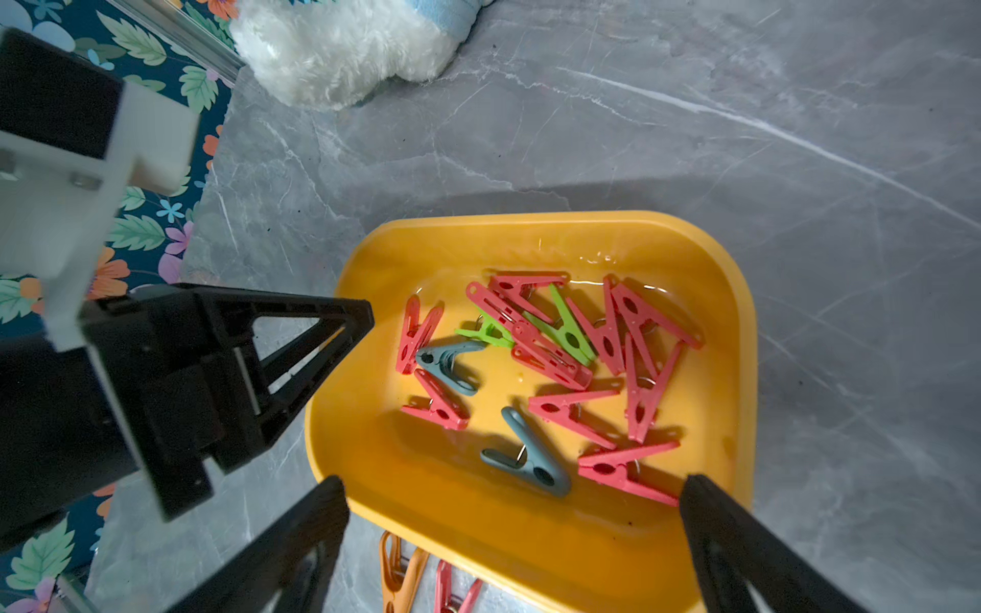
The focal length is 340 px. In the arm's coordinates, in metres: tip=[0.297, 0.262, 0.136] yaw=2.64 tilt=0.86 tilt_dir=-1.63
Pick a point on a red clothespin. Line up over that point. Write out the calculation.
Red clothespin: at (601, 467)
Spot straight below the gripper: (596, 452)
Offset right in the picture ~ 0.001 m
Offset up in the picture ~ -0.008 m
Picture right, in the arm's axes = (cos(yaw), sin(yaw)) = (cos(2.64), sin(2.64)) = (-0.877, 0.481)
Picture up, in the arm's axes = (-sin(yaw), cos(yaw)) = (-0.481, -0.877)
Move = offset right * picture right + offset up * picture up = 0.001 * (-0.877, 0.481) + (-0.008) * (-0.481, -0.877) = (0.003, 0.007) m
New position = tip + move = (0.297, 0.262) + (0.003, 0.007) = (0.300, 0.269) m
Length of the move = sqrt(0.003**2 + 0.007**2) = 0.008 m
Lined up before the move (within 0.02 m)? 0.008 < 0.02, so yes
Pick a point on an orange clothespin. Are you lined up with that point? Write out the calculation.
Orange clothespin: at (400, 588)
Spot straight below the gripper: (596, 452)
Offset right in the picture ~ -0.138 m
Offset up in the picture ~ -0.088 m
Picture right, in the arm's axes = (cos(yaw), sin(yaw)) = (cos(2.64), sin(2.64)) = (-0.877, 0.481)
Picture up, in the arm's axes = (-sin(yaw), cos(yaw)) = (-0.481, -0.877)
Move = offset right * picture right + offset up * picture up = -0.138 * (-0.877, 0.481) + (-0.088) * (-0.481, -0.877) = (0.163, 0.011) m
New position = tip + move = (0.297, 0.262) + (0.163, 0.011) = (0.460, 0.273) m
Length of the move = sqrt(0.163**2 + 0.011**2) = 0.163 m
Lined up (within 0.02 m)? 0.163 >= 0.02, so no
